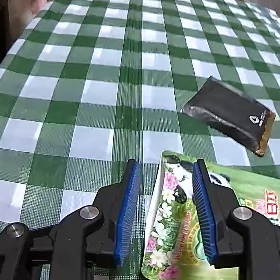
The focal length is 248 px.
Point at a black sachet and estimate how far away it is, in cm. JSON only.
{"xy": [229, 116], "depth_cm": 23.3}
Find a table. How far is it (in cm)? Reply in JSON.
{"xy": [94, 68], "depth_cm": 24.9}
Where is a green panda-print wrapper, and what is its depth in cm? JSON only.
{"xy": [187, 228], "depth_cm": 13.1}
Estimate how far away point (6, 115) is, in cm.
18.0
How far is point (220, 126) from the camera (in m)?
0.23
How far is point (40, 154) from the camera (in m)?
0.17
